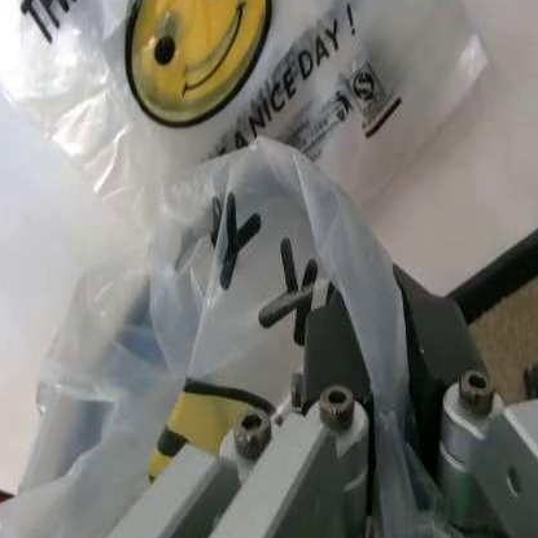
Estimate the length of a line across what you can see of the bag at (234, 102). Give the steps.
True size: about 37.5 cm
Edge pixels: (14, 102), (458, 102)
Size in pixels = 458 - 14 = 444 px
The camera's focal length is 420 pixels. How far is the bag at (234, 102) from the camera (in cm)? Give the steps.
Distance = focal length * true size / size in pixels = 420 * 37.5 / 444 = 35.5 cm
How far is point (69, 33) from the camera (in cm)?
31.4
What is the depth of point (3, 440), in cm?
67.9
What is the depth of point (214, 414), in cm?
15.0
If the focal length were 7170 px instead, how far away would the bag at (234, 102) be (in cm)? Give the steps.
Distance = focal length * true size / size in pixels = 7170 * 37.5 / 444 = 605.6 cm
